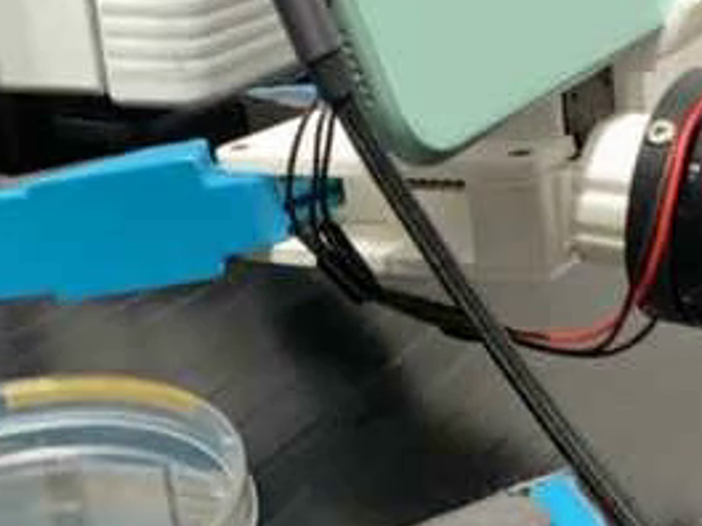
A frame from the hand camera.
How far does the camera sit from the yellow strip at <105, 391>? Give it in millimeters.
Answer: 318 mm
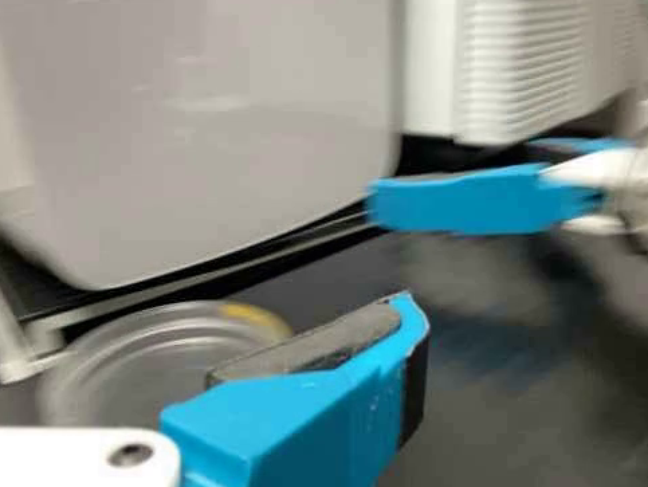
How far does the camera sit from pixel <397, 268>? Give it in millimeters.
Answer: 377 mm
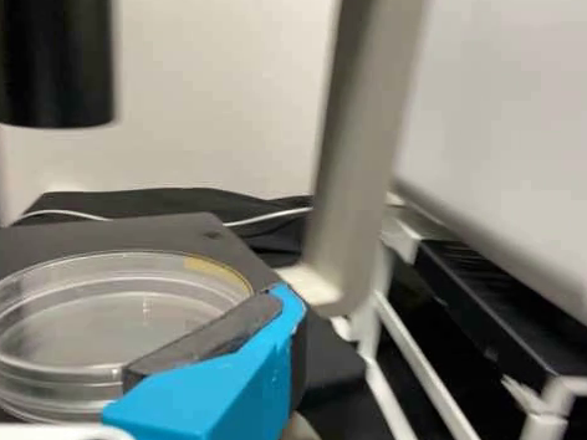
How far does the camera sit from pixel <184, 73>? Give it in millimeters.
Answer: 775 mm
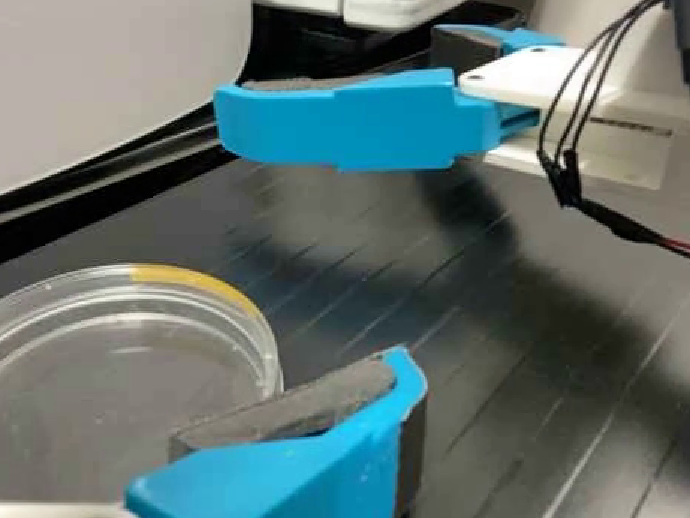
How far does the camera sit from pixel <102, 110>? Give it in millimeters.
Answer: 324 mm
